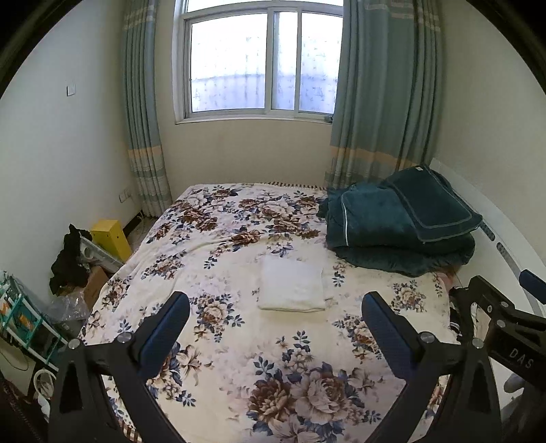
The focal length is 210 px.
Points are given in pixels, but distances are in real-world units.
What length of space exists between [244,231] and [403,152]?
53.09 inches

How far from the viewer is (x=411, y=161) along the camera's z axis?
54.15 inches

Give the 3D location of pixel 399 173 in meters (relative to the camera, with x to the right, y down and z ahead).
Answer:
(0.802, -0.380, 1.140)

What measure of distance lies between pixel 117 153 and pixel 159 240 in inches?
51.49

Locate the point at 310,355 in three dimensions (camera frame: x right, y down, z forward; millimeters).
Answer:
(119, 407, 600)

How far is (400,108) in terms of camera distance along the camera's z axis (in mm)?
1153

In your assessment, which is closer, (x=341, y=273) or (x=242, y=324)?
(x=242, y=324)

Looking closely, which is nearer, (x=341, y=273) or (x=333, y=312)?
(x=333, y=312)

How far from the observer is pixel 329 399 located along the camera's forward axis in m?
0.469

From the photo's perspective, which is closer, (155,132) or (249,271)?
(249,271)

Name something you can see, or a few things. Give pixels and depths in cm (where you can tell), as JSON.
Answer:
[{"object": "small white folded garment", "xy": [292, 289], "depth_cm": 82.1}, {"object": "yellow box", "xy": [111, 239], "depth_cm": 132.6}, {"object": "white-framed window", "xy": [263, 65]}, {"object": "pale orange band", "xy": [367, 155]}]

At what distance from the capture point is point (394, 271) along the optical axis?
0.901m

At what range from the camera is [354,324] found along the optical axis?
2.279 ft

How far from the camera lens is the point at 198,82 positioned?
1487mm

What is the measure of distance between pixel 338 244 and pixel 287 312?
40.1cm

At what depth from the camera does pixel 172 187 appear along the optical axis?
1.924 meters

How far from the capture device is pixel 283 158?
161.5 cm

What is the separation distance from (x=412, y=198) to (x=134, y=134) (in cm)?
223.7
